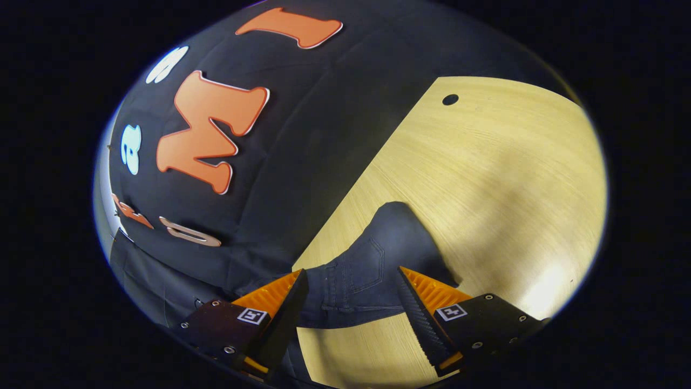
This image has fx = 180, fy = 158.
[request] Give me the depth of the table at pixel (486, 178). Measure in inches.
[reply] about 8.0 inches
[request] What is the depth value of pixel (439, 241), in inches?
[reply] about 9.3 inches
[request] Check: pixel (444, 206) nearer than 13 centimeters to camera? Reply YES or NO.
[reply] NO
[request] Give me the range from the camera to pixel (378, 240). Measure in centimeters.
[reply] about 28.4 centimeters
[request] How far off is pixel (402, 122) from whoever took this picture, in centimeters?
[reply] about 46.4 centimeters
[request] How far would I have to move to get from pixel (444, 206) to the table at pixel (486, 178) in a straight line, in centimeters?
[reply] about 9.1 centimeters
